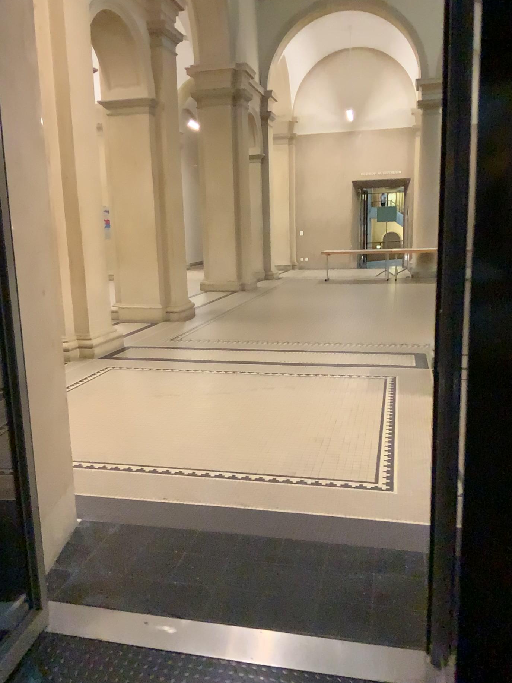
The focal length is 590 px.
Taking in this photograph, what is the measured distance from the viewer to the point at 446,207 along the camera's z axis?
1.63 metres

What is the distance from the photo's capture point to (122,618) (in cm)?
214

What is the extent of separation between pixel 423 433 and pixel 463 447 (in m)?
2.57

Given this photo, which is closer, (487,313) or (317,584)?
(487,313)

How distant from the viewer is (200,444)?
3828 millimetres

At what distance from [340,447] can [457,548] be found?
2278mm

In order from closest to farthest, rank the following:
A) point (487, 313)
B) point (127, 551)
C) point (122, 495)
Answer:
point (487, 313), point (127, 551), point (122, 495)

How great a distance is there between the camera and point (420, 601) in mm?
2156

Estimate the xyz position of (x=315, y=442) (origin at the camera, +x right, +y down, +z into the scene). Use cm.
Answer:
(38, 65, 382)

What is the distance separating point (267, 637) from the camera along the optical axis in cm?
202

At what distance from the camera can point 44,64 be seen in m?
2.56

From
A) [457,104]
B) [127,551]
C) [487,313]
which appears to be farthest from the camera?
[127,551]

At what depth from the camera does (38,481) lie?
248 cm

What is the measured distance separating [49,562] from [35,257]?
4.14 feet

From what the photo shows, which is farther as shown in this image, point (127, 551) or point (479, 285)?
point (127, 551)

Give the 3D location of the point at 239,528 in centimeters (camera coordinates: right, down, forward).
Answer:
(-8, 87, 278)

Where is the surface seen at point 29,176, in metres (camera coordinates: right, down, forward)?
(-0.87, -0.64, 2.29)

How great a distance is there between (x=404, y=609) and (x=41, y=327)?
1778 millimetres

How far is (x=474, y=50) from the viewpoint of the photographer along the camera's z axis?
4.89 ft

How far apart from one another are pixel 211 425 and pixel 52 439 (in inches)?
67.1

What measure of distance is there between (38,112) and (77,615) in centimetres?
198

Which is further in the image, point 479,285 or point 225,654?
point 225,654

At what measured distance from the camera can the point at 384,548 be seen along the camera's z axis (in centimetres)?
255
